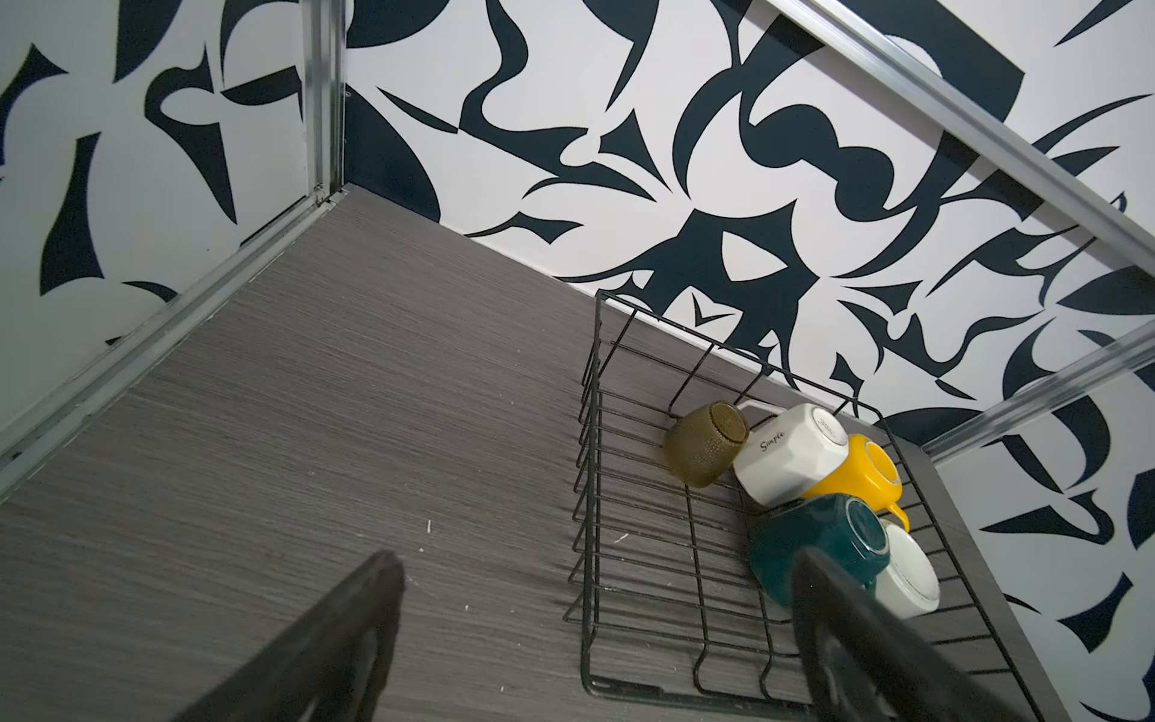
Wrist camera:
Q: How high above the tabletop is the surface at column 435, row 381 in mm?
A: Its height is 0 mm.
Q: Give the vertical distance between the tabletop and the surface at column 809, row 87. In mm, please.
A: It's 345 mm up.
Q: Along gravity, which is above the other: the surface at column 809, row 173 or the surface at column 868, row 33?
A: The surface at column 868, row 33 is higher.
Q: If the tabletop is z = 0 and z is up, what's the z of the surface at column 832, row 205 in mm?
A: Its height is 258 mm.
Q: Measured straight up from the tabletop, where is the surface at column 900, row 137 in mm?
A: It's 355 mm up.
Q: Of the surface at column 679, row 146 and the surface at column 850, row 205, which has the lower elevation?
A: The surface at column 679, row 146 is lower.
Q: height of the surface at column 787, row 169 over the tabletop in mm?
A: It's 266 mm up.
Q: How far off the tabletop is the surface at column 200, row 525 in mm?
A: It's 0 mm up.
